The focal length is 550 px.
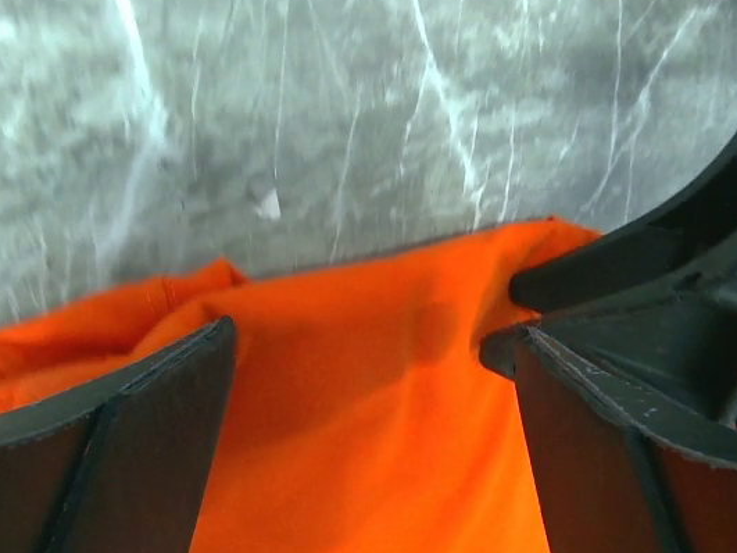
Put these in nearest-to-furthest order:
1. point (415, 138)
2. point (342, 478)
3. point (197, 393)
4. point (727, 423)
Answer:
point (197, 393) < point (727, 423) < point (342, 478) < point (415, 138)

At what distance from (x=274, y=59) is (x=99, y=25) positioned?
53mm

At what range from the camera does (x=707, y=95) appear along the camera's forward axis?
13.28 inches

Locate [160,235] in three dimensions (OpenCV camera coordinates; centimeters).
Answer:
(-6.4, -1.3, 17.1)

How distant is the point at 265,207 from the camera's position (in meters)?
0.19

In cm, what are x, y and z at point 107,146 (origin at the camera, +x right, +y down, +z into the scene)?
(-7.6, -3.8, 16.1)

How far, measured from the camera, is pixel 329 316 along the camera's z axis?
7.41 inches

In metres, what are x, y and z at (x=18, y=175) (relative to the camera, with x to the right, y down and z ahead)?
(-0.095, -0.027, 0.151)

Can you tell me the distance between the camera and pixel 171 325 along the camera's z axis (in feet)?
0.53

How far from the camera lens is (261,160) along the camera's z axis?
0.19 m

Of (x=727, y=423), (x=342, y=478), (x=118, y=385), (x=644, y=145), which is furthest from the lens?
(x=644, y=145)

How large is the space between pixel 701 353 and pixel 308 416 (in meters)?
0.13

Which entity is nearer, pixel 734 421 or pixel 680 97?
pixel 734 421

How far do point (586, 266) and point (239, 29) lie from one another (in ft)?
0.53

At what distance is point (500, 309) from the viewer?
238mm

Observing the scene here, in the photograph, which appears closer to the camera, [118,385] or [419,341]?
[118,385]

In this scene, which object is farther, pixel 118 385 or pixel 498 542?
pixel 498 542

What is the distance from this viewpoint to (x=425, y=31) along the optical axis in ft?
0.71

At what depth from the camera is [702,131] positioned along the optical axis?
1.114 feet

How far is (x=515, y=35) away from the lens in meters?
0.24

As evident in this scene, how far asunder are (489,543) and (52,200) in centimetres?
21.2

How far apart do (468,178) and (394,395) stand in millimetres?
98

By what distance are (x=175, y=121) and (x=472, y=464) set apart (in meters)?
0.17
